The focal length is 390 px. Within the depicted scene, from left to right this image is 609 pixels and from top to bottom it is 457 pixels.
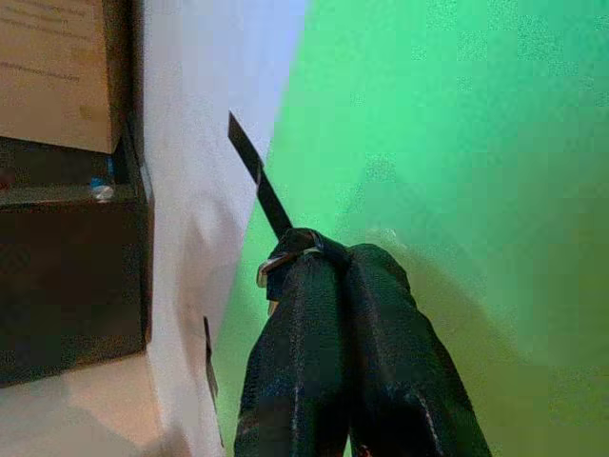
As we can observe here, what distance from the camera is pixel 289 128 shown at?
183 mm

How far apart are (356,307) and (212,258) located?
10.47 inches

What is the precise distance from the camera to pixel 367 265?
0.089m

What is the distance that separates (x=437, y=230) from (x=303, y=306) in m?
0.054

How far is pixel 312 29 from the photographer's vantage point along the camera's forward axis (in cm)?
15.6

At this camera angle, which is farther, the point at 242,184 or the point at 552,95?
the point at 242,184

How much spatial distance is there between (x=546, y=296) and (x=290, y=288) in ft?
0.188

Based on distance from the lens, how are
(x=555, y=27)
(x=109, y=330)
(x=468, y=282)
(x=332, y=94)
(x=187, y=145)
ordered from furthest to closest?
(x=109, y=330), (x=187, y=145), (x=332, y=94), (x=468, y=282), (x=555, y=27)

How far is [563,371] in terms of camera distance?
0.084 m

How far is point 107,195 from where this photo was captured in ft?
1.722

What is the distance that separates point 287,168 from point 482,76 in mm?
110

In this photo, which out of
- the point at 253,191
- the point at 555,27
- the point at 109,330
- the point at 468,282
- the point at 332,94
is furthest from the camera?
the point at 109,330

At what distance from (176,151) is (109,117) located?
208 mm

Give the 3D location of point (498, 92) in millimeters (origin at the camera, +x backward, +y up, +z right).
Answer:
(-88, 30, 45)

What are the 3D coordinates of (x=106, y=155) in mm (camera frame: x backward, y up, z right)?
(-581, 104, -298)

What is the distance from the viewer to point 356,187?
137mm

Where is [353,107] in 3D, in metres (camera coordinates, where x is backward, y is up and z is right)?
(-0.134, 0.041, 0.018)

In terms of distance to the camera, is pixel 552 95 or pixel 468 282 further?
pixel 468 282

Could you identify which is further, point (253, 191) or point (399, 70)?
point (253, 191)

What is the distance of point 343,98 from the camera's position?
140mm

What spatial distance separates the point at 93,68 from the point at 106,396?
0.706 m

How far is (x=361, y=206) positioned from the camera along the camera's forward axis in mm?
135

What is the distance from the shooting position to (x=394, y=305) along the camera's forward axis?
0.071 metres
